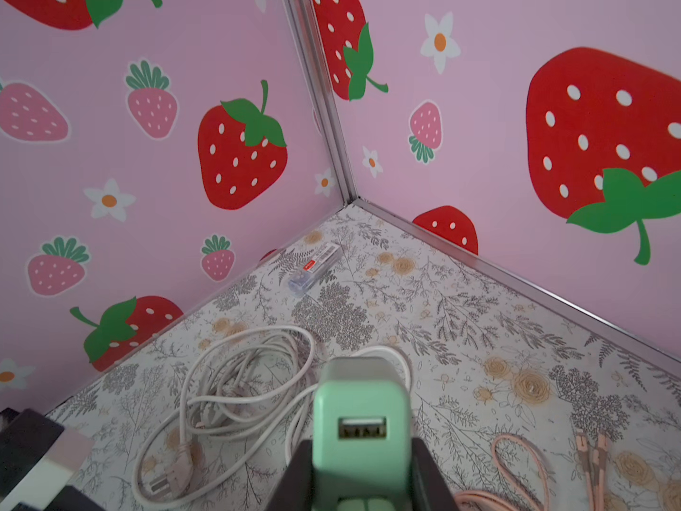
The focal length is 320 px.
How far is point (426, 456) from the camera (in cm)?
7.8
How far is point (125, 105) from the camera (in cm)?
46.7
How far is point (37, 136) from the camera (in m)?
0.425
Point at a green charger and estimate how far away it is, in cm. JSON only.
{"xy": [363, 430], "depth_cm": 7.8}
